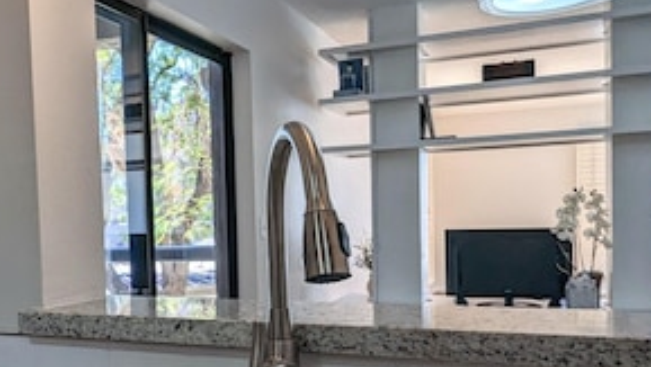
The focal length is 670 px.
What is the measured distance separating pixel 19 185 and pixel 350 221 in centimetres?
446

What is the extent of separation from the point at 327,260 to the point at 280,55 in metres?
3.45

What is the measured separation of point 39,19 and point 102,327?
1.89ft

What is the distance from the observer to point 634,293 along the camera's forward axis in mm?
3976

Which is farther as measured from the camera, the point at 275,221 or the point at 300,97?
the point at 300,97

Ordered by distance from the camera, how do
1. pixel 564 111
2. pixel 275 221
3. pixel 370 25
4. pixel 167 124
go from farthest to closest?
pixel 564 111, pixel 370 25, pixel 167 124, pixel 275 221

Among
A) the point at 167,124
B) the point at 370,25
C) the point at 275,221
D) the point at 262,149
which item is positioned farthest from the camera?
the point at 370,25

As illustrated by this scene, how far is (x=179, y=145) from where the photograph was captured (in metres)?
3.14

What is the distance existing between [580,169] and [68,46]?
7262mm

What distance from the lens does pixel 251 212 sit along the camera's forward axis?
142 inches

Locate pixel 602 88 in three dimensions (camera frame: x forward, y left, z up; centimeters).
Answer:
(464, -168, 57)

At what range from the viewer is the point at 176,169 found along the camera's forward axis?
3089mm

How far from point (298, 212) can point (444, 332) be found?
301 centimetres

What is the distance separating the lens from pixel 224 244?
3.51m

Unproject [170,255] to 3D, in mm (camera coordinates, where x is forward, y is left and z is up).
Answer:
(2939, 702, -323)

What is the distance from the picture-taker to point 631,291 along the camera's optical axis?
13.1ft

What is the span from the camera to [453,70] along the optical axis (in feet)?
20.6

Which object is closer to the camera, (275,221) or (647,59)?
(275,221)

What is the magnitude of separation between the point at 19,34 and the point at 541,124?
7.40 metres

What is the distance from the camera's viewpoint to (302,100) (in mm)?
4590

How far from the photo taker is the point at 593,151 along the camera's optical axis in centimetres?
782

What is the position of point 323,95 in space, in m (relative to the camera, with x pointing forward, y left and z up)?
(5.13, 0.05, 0.63)

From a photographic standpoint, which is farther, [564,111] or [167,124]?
[564,111]
